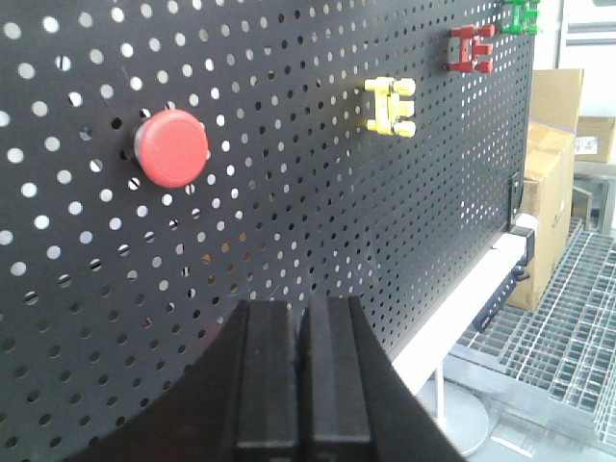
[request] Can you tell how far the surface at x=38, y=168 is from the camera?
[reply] 21.0 centimeters or so.
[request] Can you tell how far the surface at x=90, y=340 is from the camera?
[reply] 24.2 centimeters or so.
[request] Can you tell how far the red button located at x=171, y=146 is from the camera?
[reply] 23.3 centimeters or so.
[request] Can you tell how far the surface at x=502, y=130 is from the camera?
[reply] 65.0 centimeters or so.
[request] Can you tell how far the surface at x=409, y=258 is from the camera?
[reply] 50.2 centimeters or so.
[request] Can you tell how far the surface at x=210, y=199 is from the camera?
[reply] 28.5 centimeters or so.
